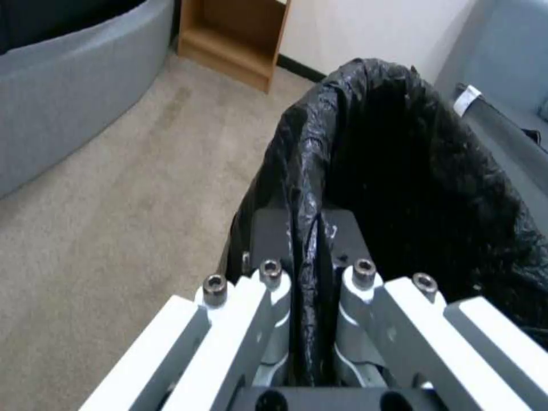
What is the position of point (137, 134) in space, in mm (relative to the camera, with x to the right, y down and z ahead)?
(-378, -145, 762)

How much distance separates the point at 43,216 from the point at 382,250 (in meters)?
0.606

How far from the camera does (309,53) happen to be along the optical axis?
142.5 cm

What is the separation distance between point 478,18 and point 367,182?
145.8 centimetres

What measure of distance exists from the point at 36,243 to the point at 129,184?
198 mm

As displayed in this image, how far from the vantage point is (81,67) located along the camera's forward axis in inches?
23.46

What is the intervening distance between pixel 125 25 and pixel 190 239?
46.8 centimetres

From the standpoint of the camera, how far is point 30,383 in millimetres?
376

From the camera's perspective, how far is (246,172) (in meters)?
0.824

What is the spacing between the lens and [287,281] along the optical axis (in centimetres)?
7.9

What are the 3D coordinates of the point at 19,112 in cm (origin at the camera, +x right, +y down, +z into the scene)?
(-45.9, -12.5, 49.5)

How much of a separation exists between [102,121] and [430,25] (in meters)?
1.426

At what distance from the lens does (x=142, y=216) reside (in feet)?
1.989

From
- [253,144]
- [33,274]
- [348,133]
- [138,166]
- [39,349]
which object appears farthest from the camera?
[253,144]

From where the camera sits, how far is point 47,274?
0.467 meters

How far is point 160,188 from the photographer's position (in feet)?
2.205

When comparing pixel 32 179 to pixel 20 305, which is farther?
pixel 32 179

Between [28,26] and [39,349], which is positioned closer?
[39,349]

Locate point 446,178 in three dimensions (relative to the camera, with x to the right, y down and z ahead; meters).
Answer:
(0.124, -0.014, 0.202)

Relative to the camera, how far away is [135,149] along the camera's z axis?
2.376 feet

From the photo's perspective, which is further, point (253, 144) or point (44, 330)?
point (253, 144)

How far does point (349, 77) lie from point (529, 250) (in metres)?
0.164

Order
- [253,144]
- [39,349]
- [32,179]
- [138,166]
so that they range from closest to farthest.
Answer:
[39,349] → [32,179] → [138,166] → [253,144]
